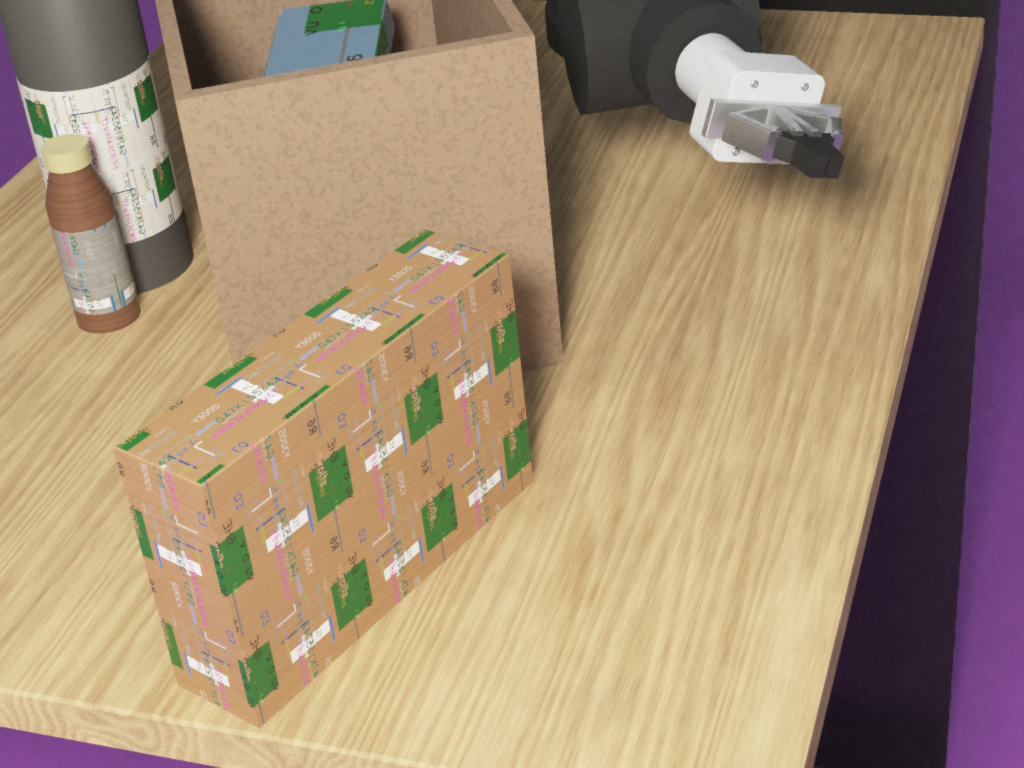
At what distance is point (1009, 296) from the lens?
284.6 centimetres

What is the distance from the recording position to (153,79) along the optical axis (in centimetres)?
117.2

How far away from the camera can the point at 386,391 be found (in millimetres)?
864

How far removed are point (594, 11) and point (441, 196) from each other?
6.58 inches

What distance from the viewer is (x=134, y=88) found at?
1150mm

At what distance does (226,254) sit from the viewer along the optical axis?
1.003m

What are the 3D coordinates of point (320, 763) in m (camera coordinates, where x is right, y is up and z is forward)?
(-0.093, -0.184, 0.853)

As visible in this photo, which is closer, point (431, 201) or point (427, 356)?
point (427, 356)

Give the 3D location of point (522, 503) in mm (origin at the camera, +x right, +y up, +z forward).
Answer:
(6, -67, 987)

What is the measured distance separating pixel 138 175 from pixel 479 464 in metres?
0.371

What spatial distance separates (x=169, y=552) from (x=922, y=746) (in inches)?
53.66

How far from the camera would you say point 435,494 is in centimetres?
92.5

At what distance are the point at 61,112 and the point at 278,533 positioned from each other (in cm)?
43.6

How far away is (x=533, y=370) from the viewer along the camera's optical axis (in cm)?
109.6

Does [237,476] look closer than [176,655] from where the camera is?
Yes

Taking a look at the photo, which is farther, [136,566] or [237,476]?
[136,566]

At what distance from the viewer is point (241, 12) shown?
123.0cm
